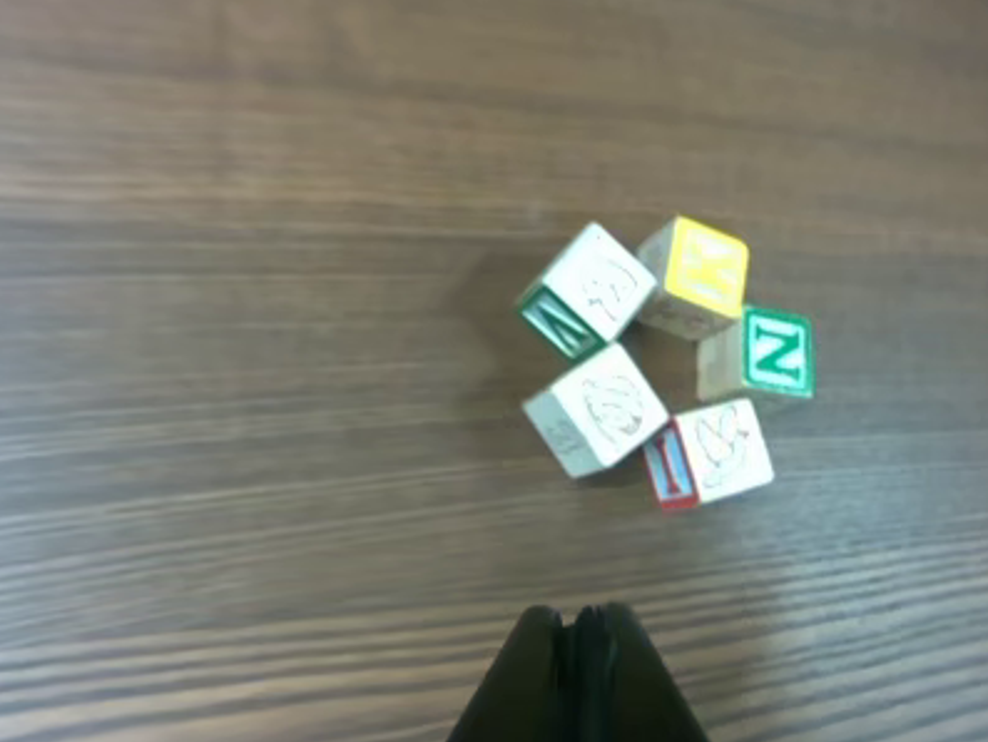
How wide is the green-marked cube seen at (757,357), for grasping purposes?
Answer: 4.0 cm
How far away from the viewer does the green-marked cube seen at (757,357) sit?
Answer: 27.9 cm
